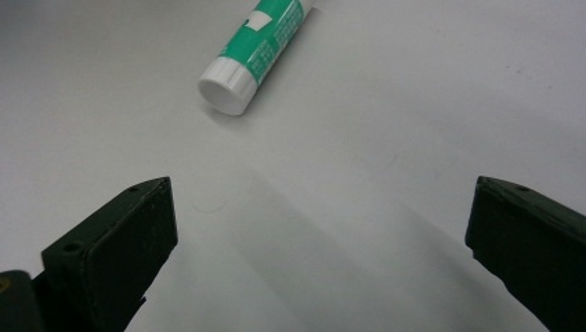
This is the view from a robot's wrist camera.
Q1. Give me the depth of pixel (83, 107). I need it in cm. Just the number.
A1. 16.9

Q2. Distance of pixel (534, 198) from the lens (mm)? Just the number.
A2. 70

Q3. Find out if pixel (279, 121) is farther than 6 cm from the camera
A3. Yes

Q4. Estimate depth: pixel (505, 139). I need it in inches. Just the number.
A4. 5.2

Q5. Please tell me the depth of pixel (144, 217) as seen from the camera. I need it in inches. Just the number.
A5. 2.9

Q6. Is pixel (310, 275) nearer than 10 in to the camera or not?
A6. Yes

